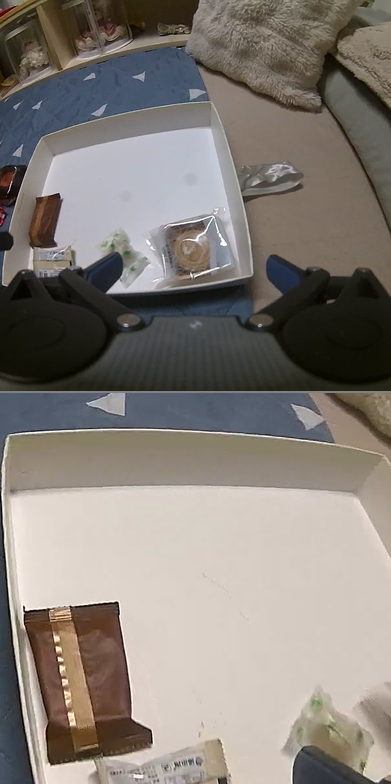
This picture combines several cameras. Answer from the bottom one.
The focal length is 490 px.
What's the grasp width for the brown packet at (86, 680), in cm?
4.9 cm.
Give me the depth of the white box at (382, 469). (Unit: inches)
14.7 in.
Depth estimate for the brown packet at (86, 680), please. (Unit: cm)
25.8 cm.
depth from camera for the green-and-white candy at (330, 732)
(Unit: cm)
26.7 cm.
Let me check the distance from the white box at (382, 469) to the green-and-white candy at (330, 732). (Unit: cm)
25.4 cm.
